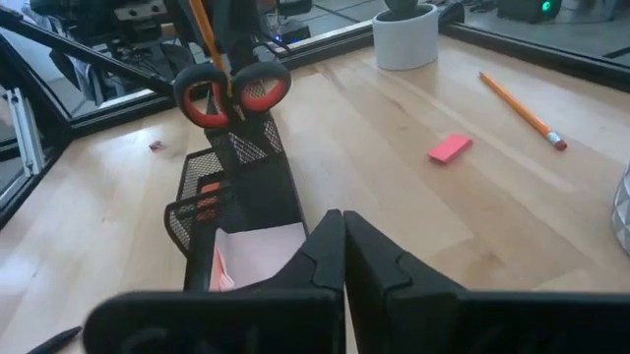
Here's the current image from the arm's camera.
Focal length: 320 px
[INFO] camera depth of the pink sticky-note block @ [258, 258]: 9.6 inches
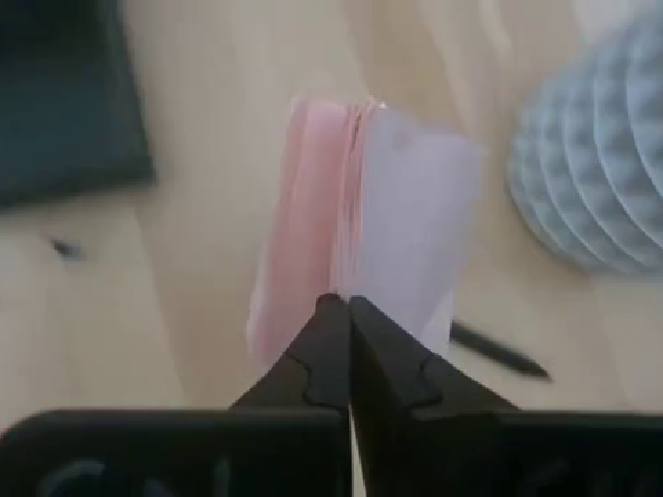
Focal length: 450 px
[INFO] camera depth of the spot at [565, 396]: 10.1 inches
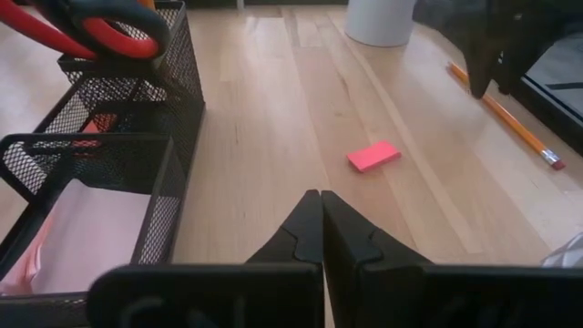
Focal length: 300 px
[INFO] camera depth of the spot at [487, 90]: 13.6 inches
